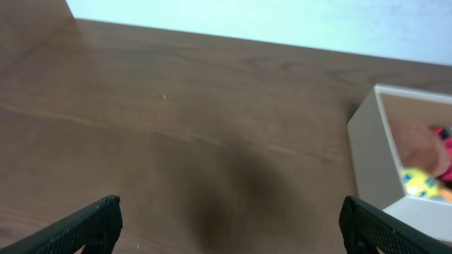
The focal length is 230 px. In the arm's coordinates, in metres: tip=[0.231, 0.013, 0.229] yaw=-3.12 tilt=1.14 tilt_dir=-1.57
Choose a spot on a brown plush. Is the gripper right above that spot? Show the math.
Brown plush: at (422, 152)
Where the gripper would land: below the picture
Gap right in the picture ≈ 0.272 m
Gap up in the picture ≈ 0.135 m
Picture right, in the arm's axes = (cos(yaw), sin(yaw)) = (cos(-3.12), sin(-3.12)) = (-1.000, -0.022)
Picture up, in the arm's axes = (-sin(yaw), cos(yaw)) = (0.022, -1.000)
Move = gap right * picture right + gap up * picture up = 0.272 * (-1.000, -0.022) + 0.135 * (0.022, -1.000) = (-0.269, -0.141) m
Goal = tip + move = (0.231, 0.013) + (-0.269, -0.141) = (-0.038, -0.128) m
Distance to move = sqrt((-0.269)^2 + (-0.141)^2) = 0.304 m
Lined up (within 0.02 m)? 0.304 >= 0.02, so no
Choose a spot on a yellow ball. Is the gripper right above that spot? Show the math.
Yellow ball: at (421, 184)
Where the gripper would land: below the picture
Gap right in the picture ≈ 0.240 m
Gap up in the picture ≈ 0.086 m
Picture right, in the arm's axes = (cos(yaw), sin(yaw)) = (cos(-3.12), sin(-3.12)) = (-1.000, -0.022)
Picture up, in the arm's axes = (-sin(yaw), cos(yaw)) = (0.022, -1.000)
Move = gap right * picture right + gap up * picture up = 0.240 * (-1.000, -0.022) + 0.086 * (0.022, -1.000) = (-0.238, -0.091) m
Goal = tip + move = (0.231, 0.013) + (-0.238, -0.091) = (-0.007, -0.078) m
Distance to move = sqrt((-0.238)^2 + (-0.091)^2) = 0.255 m
Lined up (within 0.02 m)? 0.255 >= 0.02, so no
